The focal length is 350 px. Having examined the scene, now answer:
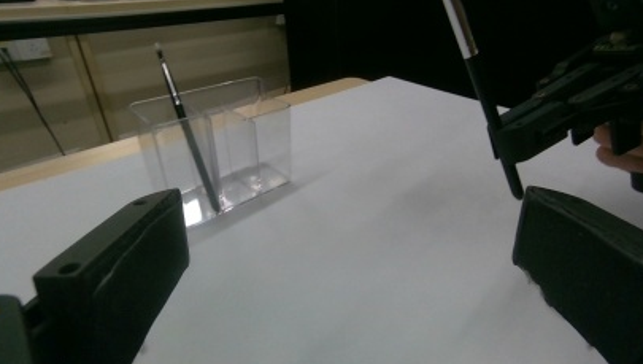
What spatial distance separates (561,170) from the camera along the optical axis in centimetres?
39.7

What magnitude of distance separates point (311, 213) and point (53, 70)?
131.2cm

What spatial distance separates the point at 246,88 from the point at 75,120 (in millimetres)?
1267

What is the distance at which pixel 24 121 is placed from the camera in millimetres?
1152

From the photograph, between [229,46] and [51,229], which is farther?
[229,46]

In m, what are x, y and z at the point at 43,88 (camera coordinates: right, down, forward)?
(-0.961, -0.324, 1.163)

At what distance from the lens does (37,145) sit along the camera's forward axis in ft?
3.954

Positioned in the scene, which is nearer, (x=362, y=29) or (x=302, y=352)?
(x=302, y=352)

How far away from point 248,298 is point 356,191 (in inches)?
6.35

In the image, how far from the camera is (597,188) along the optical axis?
1.210 feet

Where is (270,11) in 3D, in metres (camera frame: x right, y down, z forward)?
(-0.192, -0.641, 1.283)

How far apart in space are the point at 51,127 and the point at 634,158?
156.2 cm

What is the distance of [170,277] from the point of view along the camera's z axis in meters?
0.081

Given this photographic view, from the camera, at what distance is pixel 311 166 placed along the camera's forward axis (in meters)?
0.399

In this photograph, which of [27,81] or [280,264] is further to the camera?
[27,81]

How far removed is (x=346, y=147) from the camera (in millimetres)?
442

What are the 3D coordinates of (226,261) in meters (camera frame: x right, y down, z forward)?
(-0.075, 0.063, 0.271)

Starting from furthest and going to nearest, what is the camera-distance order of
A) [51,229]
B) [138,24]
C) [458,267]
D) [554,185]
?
[138,24]
[554,185]
[51,229]
[458,267]

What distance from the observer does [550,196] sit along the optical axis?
0.079 metres

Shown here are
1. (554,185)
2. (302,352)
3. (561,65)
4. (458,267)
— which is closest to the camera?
(302,352)

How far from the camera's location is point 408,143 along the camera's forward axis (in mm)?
455

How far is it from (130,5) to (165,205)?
1448 mm

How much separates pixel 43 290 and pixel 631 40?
0.993 ft
